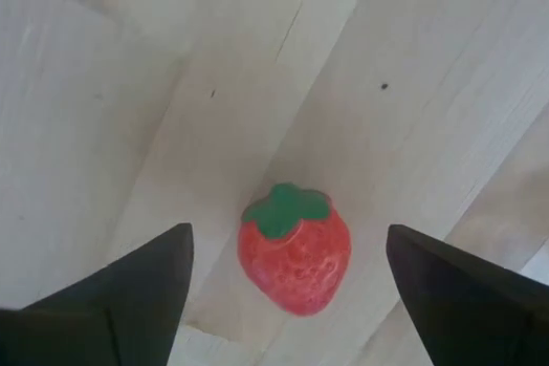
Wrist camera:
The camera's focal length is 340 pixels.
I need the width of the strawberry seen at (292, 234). 4.2 cm
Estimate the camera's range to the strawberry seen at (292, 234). 11.3 cm
